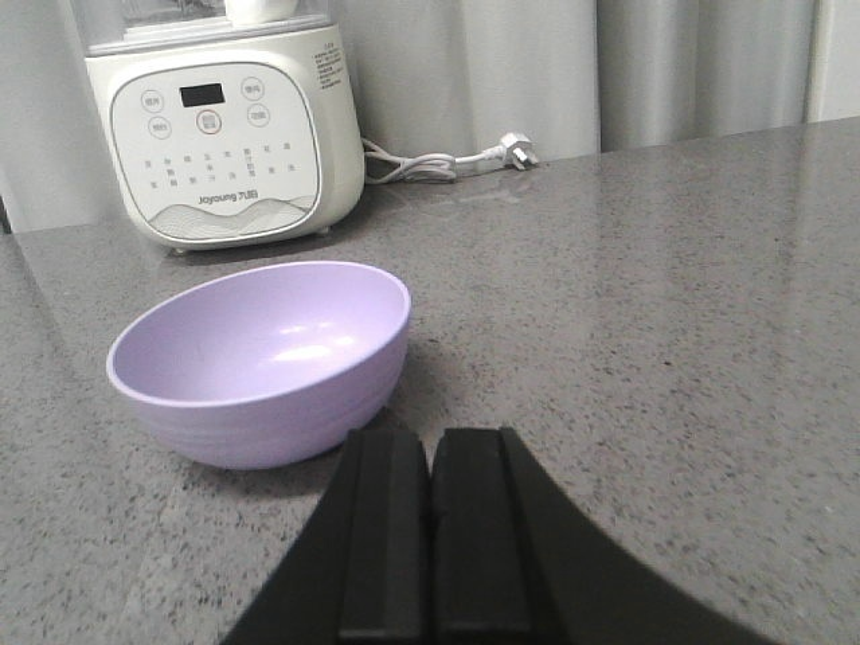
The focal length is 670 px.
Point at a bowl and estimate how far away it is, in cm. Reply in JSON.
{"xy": [251, 370], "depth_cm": 34.5}
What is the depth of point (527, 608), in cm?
7.3
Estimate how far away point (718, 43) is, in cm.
72.6
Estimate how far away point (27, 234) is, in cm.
70.5
